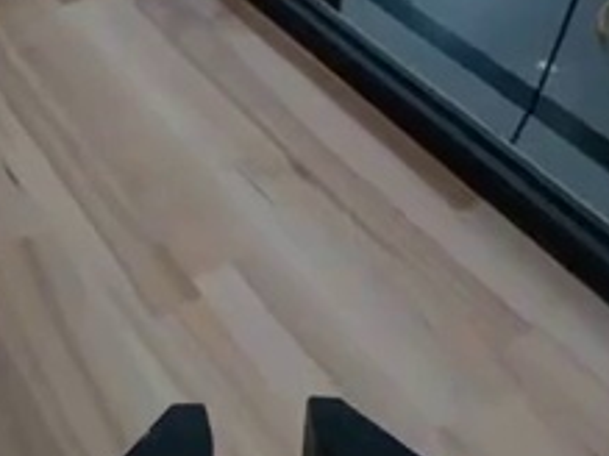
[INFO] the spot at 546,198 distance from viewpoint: 46 cm
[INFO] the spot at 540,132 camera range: 190 cm
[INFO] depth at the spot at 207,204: 47 cm
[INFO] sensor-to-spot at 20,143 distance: 50 cm
